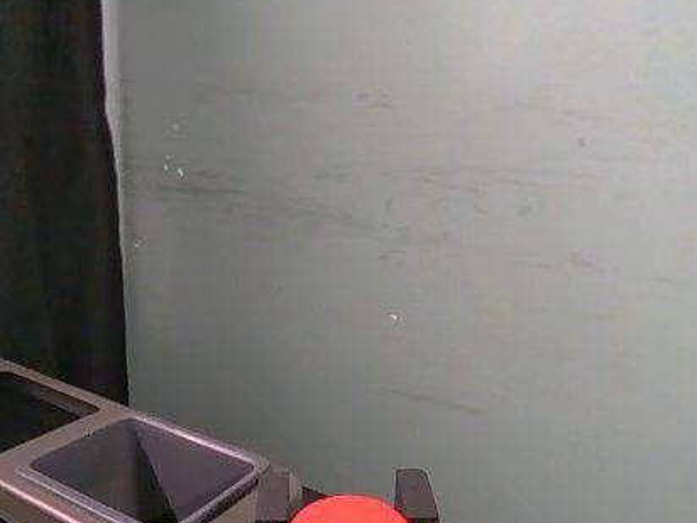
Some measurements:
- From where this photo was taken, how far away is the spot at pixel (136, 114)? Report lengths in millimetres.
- 883mm.
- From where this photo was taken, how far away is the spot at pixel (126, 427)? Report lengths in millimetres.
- 232mm.
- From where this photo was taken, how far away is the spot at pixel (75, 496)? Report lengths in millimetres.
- 184mm.
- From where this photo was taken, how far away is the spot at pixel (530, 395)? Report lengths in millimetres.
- 700mm.
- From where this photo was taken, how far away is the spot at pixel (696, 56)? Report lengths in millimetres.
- 577mm.
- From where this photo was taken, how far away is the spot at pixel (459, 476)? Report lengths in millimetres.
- 754mm.
